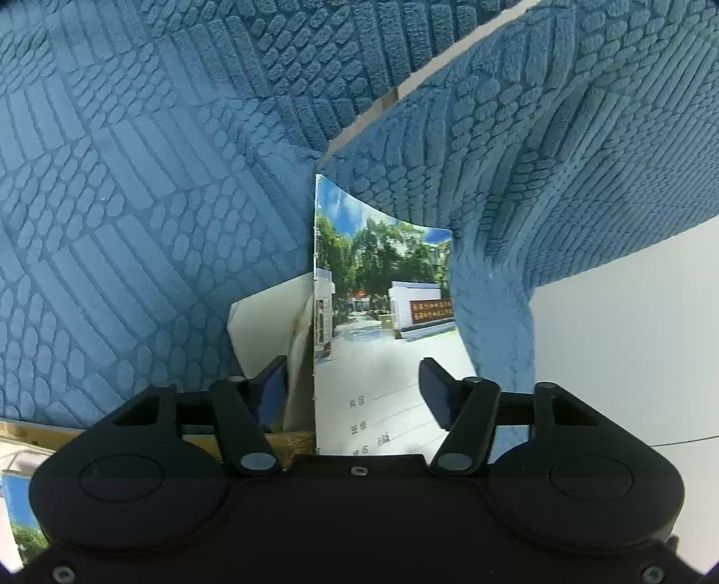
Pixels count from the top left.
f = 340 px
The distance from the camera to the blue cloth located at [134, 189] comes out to one hundred fifty millimetres.
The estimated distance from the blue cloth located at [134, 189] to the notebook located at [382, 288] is one hundred eighty-three millimetres.
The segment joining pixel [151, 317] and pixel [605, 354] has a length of five hundred seventy-six millimetres.
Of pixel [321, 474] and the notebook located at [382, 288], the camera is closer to pixel [321, 474].
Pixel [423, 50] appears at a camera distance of one hundred fifty-four millimetres.
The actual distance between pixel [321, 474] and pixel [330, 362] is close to one hundred fifty-one millimetres.
